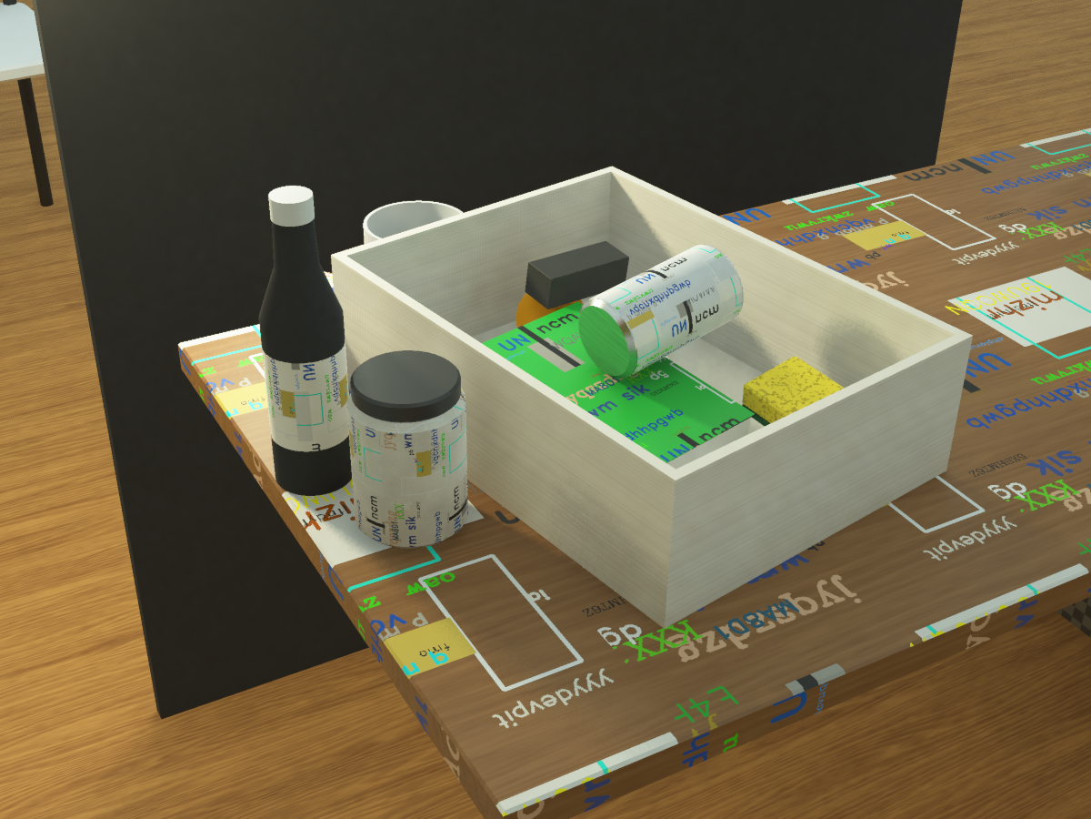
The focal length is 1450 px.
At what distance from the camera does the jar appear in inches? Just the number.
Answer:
38.6
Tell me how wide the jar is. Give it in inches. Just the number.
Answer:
3.1
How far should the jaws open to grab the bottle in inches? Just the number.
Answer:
2.3
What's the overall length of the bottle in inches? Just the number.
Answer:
9.3
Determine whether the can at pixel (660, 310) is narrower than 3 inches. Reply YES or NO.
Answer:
YES.
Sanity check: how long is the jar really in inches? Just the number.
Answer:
5.5
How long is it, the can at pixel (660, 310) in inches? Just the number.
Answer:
5.3
